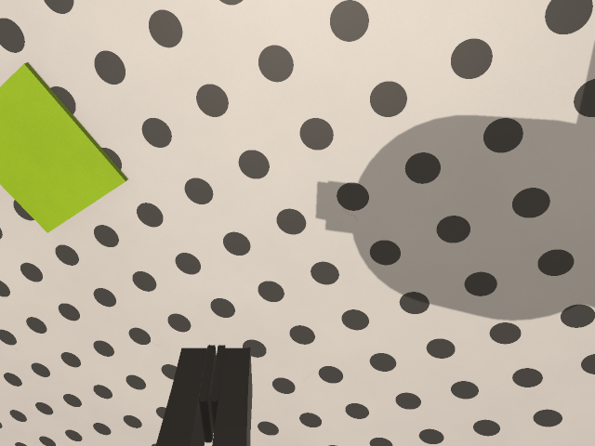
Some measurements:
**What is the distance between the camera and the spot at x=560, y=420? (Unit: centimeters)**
Looks like 23.6 centimeters.

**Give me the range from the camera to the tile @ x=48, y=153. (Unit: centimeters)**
About 21.2 centimeters from the camera.

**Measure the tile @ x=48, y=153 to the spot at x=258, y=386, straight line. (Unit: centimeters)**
It's about 15.8 centimeters.

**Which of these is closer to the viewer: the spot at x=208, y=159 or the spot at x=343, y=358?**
The spot at x=208, y=159, it seems.

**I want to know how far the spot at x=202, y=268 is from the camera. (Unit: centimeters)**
Estimated at 23.2 centimeters.

